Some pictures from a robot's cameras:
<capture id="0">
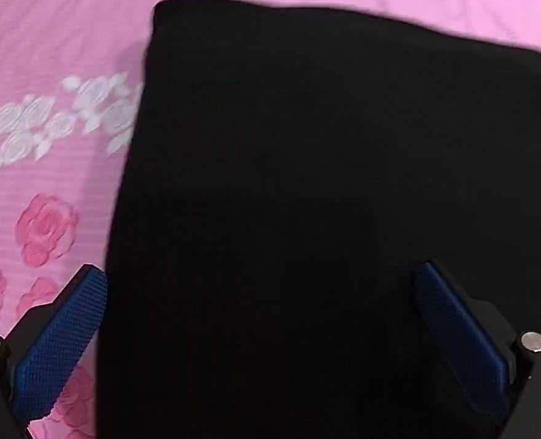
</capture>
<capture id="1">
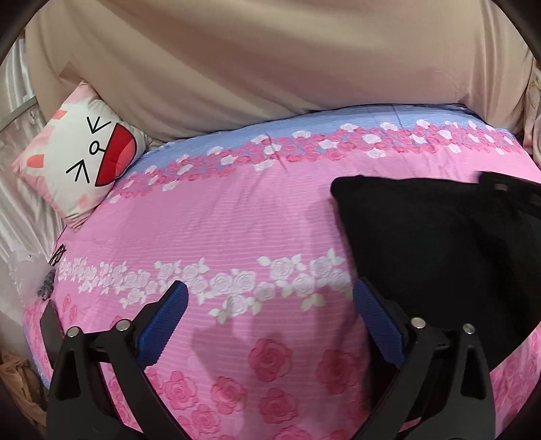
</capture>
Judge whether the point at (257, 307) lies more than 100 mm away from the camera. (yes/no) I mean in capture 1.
yes
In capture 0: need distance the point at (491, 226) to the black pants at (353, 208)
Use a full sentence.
Taking depth into account, the point at (491, 226) and the black pants at (353, 208) are 55 mm apart.
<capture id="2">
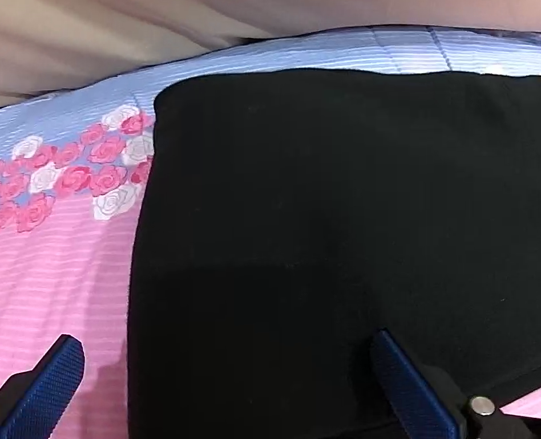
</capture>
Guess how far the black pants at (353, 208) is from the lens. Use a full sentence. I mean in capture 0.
The camera sees the black pants at (353, 208) at a depth of 125 mm.
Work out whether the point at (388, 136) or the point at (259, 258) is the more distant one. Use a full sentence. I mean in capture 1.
Out of the point at (388, 136) and the point at (259, 258), the one further from the camera is the point at (388, 136).
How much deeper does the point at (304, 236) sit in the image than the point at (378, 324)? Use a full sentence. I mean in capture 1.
Compared with the point at (378, 324), the point at (304, 236) is farther from the lens by 146 mm.
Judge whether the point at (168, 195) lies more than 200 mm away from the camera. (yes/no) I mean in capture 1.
yes
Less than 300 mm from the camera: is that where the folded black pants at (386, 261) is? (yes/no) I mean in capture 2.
yes
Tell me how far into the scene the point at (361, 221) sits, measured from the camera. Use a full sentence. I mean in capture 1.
Measured from the camera, the point at (361, 221) is 193 mm away.
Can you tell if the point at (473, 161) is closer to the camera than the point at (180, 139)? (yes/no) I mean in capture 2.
yes
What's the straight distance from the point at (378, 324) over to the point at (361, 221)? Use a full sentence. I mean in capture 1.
Taking depth into account, the point at (378, 324) and the point at (361, 221) are 131 mm apart.
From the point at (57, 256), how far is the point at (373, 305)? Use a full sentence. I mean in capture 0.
The point at (373, 305) lies at a distance from the point at (57, 256) of about 138 mm.
